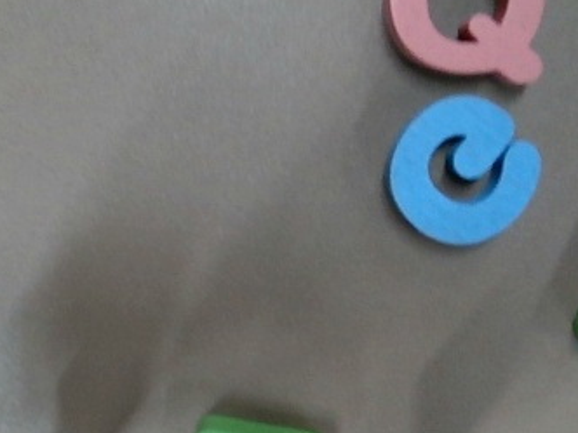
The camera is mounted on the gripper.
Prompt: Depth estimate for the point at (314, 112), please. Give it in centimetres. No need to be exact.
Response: Estimated at 15 centimetres.

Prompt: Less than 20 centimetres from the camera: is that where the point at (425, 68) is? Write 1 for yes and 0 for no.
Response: 1

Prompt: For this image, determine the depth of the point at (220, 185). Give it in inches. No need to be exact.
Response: Maybe 6 inches.

